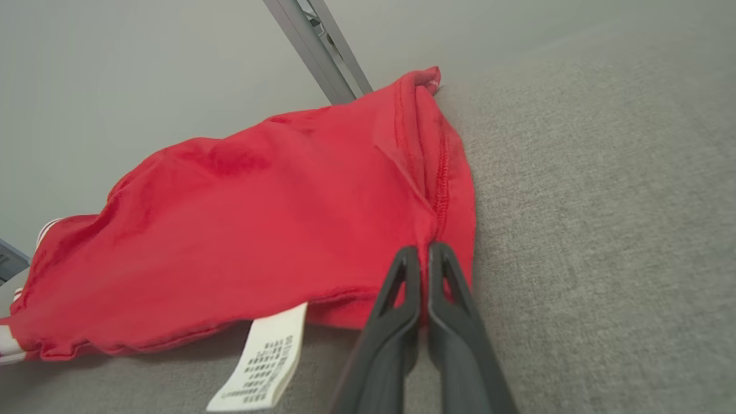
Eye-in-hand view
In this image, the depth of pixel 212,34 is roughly 0.603 meters.
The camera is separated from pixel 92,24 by 0.627 meters.
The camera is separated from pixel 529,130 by 0.190 meters.
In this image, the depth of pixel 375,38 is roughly 0.567 meters.
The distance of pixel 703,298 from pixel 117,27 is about 0.761 meters.
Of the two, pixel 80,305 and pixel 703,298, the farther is pixel 80,305.
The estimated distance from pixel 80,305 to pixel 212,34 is 0.490 meters.
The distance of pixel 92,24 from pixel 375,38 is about 0.424 meters.
